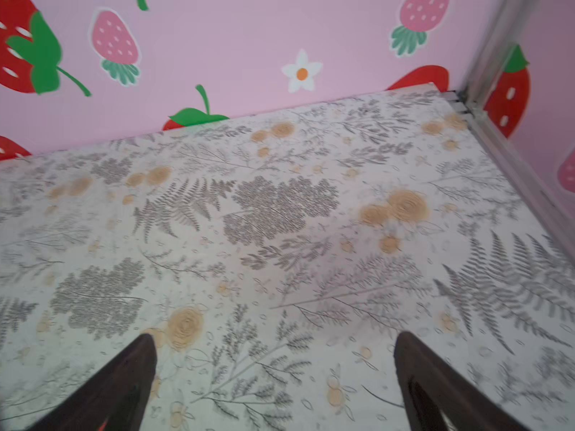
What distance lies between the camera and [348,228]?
0.288 m

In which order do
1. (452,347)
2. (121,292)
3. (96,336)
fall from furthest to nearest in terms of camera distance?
(121,292) → (96,336) → (452,347)

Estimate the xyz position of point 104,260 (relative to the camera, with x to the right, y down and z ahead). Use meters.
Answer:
(-0.240, 0.055, 0.302)

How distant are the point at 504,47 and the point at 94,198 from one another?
0.668 meters

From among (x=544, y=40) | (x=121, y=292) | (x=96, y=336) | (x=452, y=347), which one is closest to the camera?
(x=452, y=347)

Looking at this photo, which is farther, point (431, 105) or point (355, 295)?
point (431, 105)

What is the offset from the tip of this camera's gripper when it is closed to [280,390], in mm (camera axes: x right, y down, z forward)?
(-2, 90, 112)

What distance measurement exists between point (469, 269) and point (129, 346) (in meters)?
0.288

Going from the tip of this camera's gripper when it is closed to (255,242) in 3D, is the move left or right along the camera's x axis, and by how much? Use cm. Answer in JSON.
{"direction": "left", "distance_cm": 3.4}

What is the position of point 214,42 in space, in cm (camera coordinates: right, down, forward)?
(-10.8, -23.5, 34.1)

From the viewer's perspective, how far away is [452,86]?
418 millimetres

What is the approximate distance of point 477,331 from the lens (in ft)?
0.728

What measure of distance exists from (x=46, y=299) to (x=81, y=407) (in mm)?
335

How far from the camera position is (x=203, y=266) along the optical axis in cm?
27.7

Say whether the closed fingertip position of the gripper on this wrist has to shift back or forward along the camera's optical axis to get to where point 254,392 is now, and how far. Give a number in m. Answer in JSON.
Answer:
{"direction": "forward", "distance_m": 0.111}

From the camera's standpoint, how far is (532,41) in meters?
0.348

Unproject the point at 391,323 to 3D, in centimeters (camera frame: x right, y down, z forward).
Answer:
(9.6, 9.4, 23.2)

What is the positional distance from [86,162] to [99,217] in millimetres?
162

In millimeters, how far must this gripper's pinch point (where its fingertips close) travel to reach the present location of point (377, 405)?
161

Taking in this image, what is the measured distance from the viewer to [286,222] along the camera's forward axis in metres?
0.295

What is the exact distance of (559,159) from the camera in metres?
0.336

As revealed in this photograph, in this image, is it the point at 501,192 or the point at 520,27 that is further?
the point at 520,27

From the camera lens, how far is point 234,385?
21.0 cm

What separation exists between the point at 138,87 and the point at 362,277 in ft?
1.434

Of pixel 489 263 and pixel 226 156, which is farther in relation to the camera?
pixel 226 156

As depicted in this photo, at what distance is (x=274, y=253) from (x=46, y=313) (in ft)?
0.928

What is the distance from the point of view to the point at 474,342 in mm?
218
